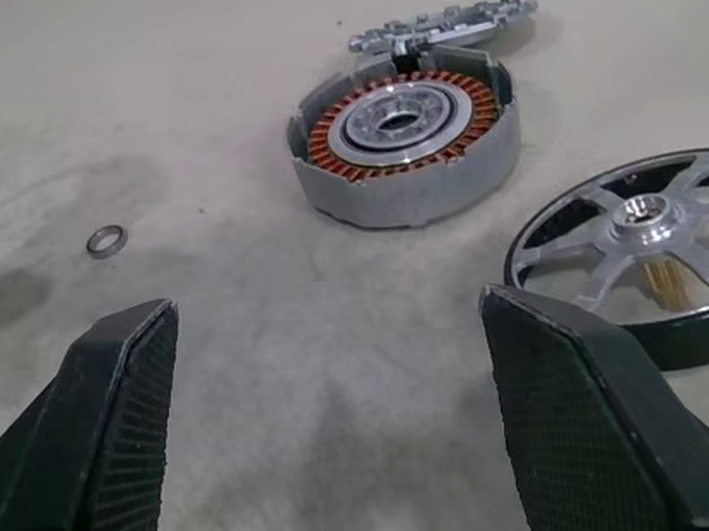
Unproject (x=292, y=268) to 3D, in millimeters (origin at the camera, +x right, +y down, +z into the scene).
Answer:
(-22, 1, 235)

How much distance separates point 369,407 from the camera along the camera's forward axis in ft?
0.614

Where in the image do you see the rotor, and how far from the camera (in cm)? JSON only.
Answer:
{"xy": [672, 246], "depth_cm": 16.7}

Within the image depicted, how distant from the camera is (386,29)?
0.313 meters

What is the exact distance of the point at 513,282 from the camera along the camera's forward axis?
187mm

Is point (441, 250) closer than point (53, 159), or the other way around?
point (441, 250)

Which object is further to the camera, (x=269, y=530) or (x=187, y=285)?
(x=187, y=285)

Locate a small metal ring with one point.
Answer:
[105, 239]

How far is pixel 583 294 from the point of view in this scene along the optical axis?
6.75 inches

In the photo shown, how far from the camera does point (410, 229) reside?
0.767 ft

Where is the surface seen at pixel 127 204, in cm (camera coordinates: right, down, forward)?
(-10.4, -2.8, 29.8)

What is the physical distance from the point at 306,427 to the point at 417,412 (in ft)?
0.101

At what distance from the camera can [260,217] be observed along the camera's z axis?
261mm

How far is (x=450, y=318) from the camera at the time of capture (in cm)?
20.3

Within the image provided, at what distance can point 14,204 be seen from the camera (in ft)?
1.069

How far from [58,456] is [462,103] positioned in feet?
0.694

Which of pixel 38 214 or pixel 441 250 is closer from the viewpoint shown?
pixel 441 250

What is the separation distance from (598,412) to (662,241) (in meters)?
0.110

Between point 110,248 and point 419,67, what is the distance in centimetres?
14.8
